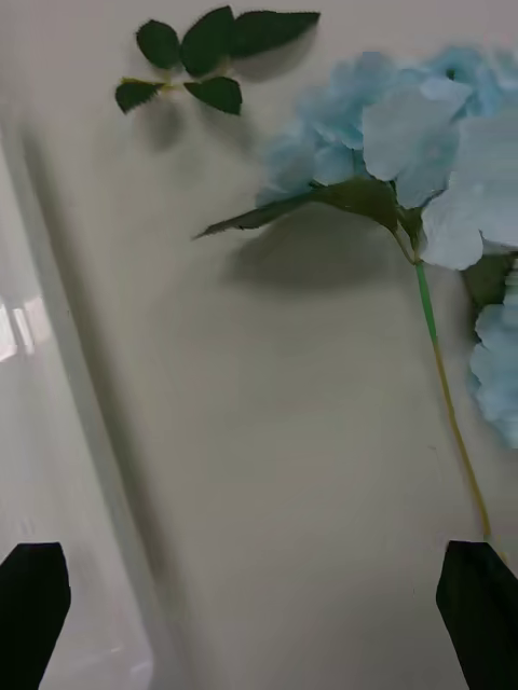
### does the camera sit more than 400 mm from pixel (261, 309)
No.

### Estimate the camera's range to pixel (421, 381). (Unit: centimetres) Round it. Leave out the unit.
25

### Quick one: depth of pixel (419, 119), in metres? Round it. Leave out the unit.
0.17

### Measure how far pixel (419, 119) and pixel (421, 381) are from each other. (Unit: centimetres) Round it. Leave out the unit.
14

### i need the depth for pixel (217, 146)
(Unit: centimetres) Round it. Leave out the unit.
27

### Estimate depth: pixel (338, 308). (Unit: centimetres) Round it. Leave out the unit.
26

